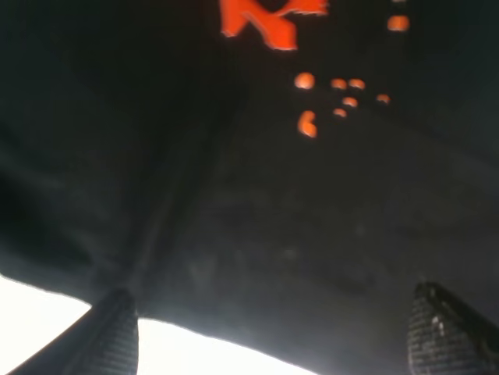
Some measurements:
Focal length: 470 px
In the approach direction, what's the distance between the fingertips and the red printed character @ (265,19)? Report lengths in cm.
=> Roughly 7.4 cm.
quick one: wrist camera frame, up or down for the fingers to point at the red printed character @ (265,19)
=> Up.
